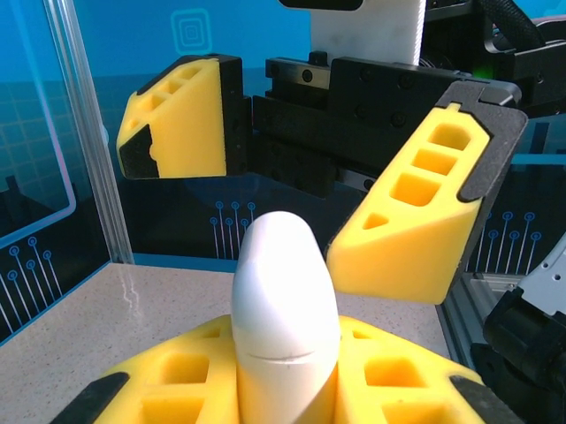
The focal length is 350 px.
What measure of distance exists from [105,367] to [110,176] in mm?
429

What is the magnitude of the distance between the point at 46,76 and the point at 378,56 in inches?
28.66

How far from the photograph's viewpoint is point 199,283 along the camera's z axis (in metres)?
0.701

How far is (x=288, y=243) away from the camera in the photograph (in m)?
0.078

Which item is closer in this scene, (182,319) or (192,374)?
(192,374)

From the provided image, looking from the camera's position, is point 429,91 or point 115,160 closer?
point 429,91

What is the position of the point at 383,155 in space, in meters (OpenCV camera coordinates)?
(0.044, -0.025, 0.149)

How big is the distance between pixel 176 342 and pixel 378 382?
42 millimetres

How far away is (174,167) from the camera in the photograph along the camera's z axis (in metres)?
0.152

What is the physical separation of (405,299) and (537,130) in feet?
2.113

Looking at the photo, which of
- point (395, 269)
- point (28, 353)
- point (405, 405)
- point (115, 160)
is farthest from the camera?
point (115, 160)

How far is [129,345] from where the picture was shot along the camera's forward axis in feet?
1.793

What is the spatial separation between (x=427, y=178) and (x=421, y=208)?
0.011 m

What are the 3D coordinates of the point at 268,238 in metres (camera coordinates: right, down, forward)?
(-0.003, 0.006, 0.081)

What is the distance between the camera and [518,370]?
38.7 cm

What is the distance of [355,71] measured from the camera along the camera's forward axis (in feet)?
0.457

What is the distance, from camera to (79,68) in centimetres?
68.2

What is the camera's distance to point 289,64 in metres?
0.168

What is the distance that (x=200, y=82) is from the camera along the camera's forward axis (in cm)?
14.9

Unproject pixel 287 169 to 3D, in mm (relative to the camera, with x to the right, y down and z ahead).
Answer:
(3, -23, 185)

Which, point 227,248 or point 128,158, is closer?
point 128,158

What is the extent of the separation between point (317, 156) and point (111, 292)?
65.9cm

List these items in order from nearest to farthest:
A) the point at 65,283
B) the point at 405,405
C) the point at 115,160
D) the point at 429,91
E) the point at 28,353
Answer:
the point at 405,405 < the point at 429,91 < the point at 28,353 < the point at 65,283 < the point at 115,160
